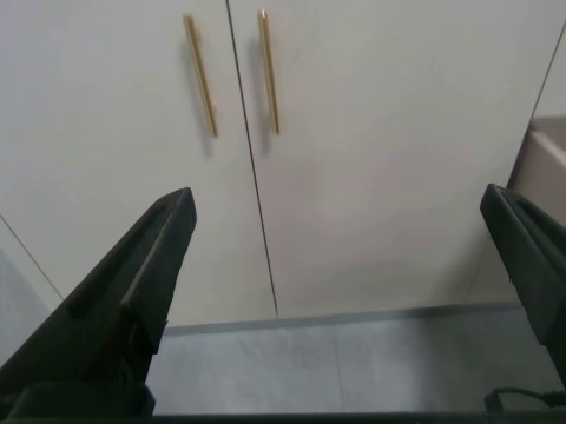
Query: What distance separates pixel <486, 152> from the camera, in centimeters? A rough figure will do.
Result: 54
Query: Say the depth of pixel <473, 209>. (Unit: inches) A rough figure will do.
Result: 24
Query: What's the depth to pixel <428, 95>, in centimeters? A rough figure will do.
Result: 48
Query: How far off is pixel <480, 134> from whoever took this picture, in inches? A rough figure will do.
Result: 21
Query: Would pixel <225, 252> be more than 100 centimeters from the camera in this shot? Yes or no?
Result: No
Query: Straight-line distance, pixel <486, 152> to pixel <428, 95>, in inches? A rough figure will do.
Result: 6
